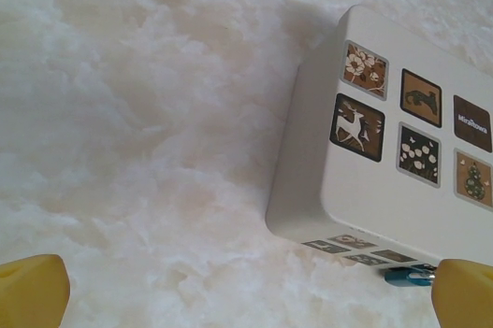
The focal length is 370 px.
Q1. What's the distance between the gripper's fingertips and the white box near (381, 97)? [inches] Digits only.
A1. 7.9

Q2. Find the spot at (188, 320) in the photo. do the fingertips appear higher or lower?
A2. higher

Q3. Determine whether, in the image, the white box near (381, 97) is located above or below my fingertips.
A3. above

